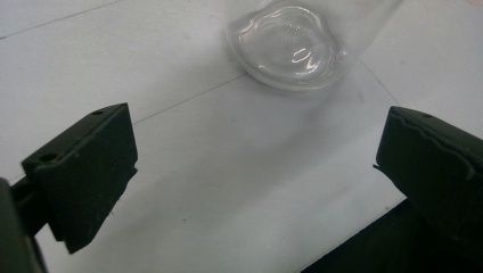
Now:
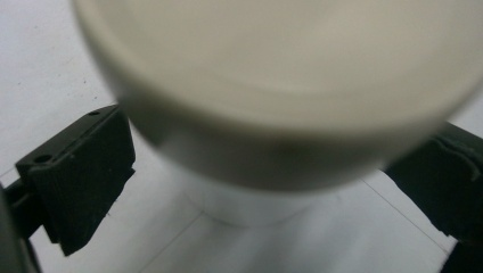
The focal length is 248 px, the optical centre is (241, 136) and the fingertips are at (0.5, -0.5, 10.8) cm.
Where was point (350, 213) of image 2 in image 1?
[368, 111]
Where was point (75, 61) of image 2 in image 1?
out of view
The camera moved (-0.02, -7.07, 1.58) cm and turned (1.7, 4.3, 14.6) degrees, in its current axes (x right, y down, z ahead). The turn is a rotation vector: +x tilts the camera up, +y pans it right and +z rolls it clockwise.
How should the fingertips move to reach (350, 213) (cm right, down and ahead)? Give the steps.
In image 1: (368, 111)
Lens distortion: small
With the camera's turn undone = (368, 111) rotated by (-1.7, -4.3, -14.6) degrees = (336, 91)
Shift in y = 91 − 213 = -122 px
Pixels from centre = 91 − 136 = -45 px
Depth = (focal length × move down − pixels from centre × move ahead) / shift = (248 × (-7.07) − (-45) × 1.58) / (-122) = (-1753.36 − (-71.1)) / (-122) = -1682.26 / (-122) = 13.8 cm
Right of the camera = (x − centre x) × depth / focal length = (350 − 241) × 13.8 / 248 = 6.1 cm
Down from the camera = (y − centre y) × depth / focal length = (213 − 136) × 13.8 / 248 = 4.3 cm
From the fingertips = (right, down, depth) − fingertips = (6.1, 4.3, 13.8) − (0.5, -0.5, 10.8) = (5.6, 4.8, 3.0) cm
Between the fingers? no
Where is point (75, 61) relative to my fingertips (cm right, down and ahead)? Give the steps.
In image 1: out of view, so can't triangulate
Estimated depth ≈ 17.5 cm
Right of the camera = (x − centre x) × depth / focal length = (75 − 241) × 17.5 / 248 = -11.7 cm
Down from the camera = (y − centre y) × depth / focal length = (61 − 136) × 17.5 / 248 = -5.3 cm
From the fingertips = (right, down, depth) − fingertips = (-11.7, -5.3, 17.5) − (0.5, -0.5, 10.8) = (-12.2, -4.8, 6.7) cm
Between the fingers? no
